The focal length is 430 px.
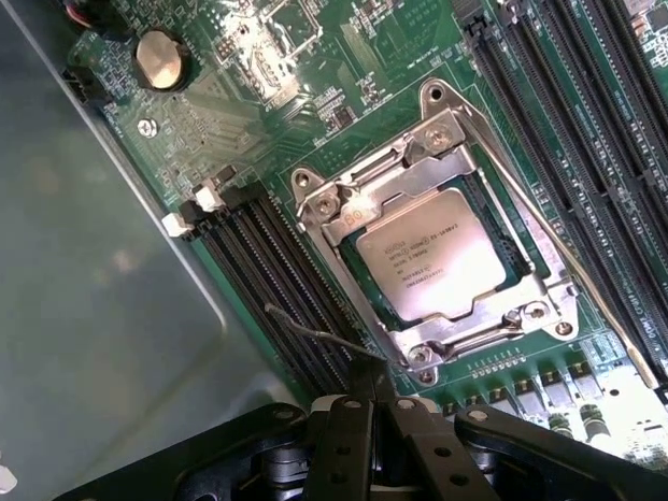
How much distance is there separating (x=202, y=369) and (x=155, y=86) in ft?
0.36

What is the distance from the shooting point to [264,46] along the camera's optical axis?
149 millimetres

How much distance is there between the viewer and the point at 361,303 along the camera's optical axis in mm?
169

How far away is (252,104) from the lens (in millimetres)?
157

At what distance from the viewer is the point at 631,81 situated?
0.12m

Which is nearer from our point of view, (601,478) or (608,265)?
(601,478)

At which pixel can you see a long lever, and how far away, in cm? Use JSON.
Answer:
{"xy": [550, 238], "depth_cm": 14.0}

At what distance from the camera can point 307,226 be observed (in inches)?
6.37

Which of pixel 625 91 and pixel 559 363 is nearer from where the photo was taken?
pixel 625 91

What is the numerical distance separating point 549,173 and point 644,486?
90 millimetres

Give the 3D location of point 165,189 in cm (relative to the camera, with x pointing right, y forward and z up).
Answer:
(-7.2, 18.1, 2.6)

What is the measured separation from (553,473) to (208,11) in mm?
171

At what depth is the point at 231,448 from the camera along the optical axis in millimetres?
88

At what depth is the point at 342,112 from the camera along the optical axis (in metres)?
0.15

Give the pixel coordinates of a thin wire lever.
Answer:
[313, 332]

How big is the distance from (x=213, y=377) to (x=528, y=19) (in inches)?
6.43

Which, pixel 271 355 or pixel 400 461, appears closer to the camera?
pixel 400 461

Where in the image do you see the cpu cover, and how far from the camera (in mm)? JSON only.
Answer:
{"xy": [344, 206], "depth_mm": 152}

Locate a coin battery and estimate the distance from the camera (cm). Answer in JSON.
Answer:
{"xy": [161, 58], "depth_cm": 15.6}

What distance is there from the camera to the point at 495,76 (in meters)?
0.13

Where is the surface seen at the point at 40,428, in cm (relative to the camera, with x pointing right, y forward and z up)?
(-7.9, 11.2, -4.8)
